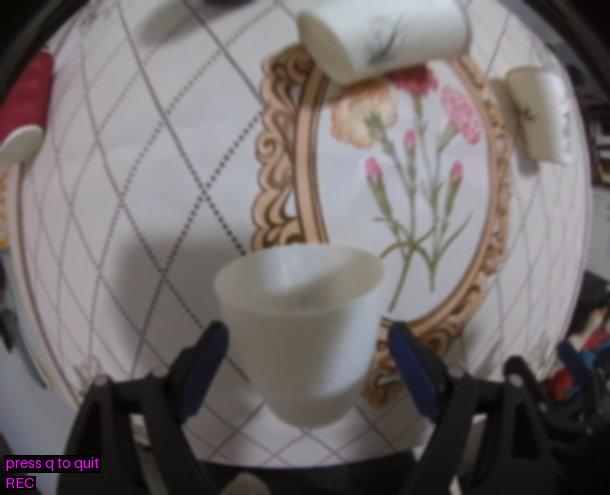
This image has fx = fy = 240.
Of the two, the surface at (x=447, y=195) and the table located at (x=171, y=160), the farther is the surface at (x=447, y=195).
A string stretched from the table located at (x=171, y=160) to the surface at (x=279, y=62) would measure 10 cm.
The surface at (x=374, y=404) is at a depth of 19 cm.
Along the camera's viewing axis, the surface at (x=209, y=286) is 15 cm out.
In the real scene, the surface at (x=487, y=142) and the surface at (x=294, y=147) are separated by 19 cm, point to point.
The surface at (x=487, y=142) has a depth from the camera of 15 cm.
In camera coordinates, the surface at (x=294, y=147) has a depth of 14 cm.
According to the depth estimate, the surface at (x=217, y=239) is 14 cm from the camera.
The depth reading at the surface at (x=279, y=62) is 12 cm.
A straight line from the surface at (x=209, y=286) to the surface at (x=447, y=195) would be 19 cm long.
